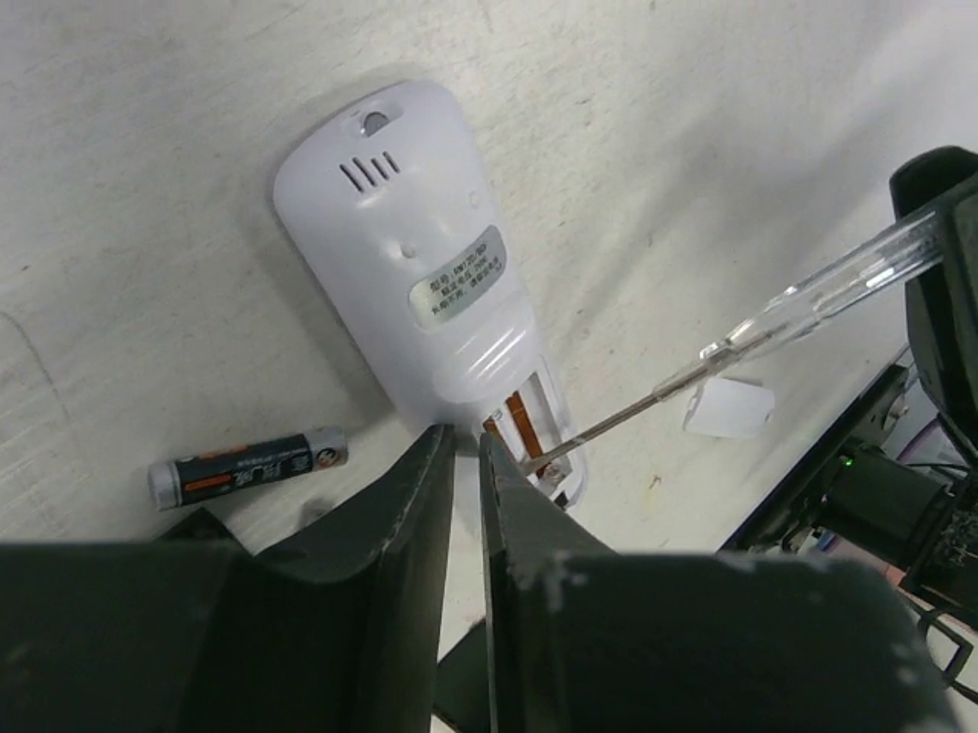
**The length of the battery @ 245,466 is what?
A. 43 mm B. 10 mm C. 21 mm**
A

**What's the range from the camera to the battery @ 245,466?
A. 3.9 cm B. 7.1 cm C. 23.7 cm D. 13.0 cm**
D

